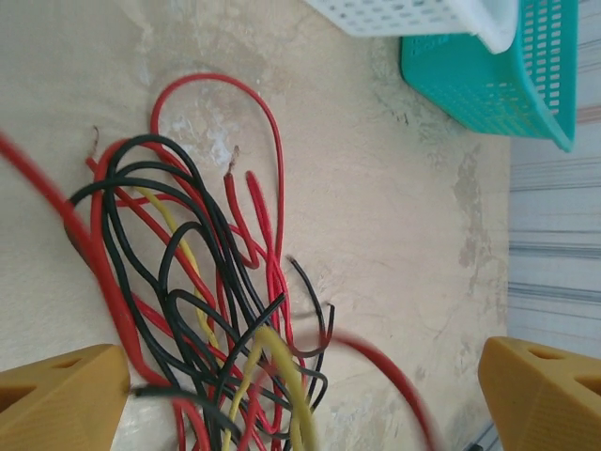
As seen in the frame, should the white basket at (x=491, y=19) be carried up or down to reach the teal basket at (x=518, y=91)?
=> down
Is the teal basket at (x=518, y=91) to the left of the tool center point of the end effector? Yes or no?
=> no
left or right: the white basket at (x=491, y=19) position relative to gripper in the image?
=> right
